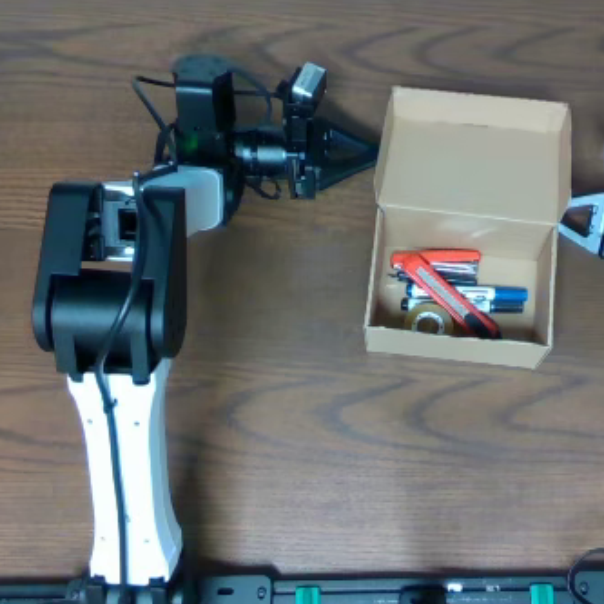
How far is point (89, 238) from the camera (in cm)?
62.4
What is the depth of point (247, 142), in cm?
86.0
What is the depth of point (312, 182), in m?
0.884
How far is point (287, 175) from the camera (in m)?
0.878
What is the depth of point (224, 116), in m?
0.834
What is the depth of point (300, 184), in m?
0.887
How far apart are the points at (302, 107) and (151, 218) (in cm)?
30.9
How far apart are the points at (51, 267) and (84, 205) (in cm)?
4.9
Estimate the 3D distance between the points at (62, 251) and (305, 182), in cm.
34.1
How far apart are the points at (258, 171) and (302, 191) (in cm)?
5.7
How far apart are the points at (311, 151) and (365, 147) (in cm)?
6.2
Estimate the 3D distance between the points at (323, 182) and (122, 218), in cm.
30.5
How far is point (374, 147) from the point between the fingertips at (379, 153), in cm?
0.9
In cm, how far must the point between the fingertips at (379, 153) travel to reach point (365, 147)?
1.7
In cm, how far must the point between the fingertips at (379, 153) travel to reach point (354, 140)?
3.1
